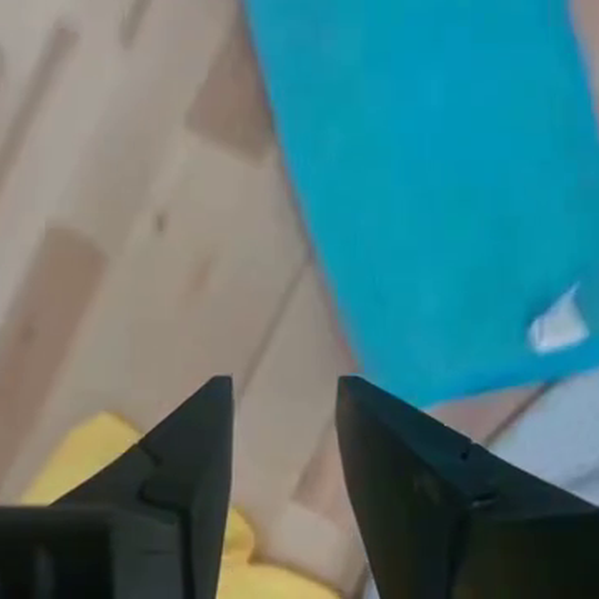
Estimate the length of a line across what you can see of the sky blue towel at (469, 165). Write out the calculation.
Physical size ≈ 14.3 cm
Edge pixels: (308, 224), (594, 120)
Size in the image = √((594 − 308)² + (224 − 120)²) = 304 px
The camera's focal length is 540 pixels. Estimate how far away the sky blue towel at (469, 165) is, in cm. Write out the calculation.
Distance from the camera = focal length × physical size ÷ size in the image = 540 × 14.3 ÷ 304 = 25.4 cm
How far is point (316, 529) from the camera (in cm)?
26.7
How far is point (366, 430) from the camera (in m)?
0.086
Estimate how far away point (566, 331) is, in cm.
25.2
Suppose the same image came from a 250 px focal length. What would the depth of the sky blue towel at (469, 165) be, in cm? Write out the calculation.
Distance from the camera = focal length × physical size ÷ size in the image = 250 × 14.3 ÷ 304 = 11.8 cm
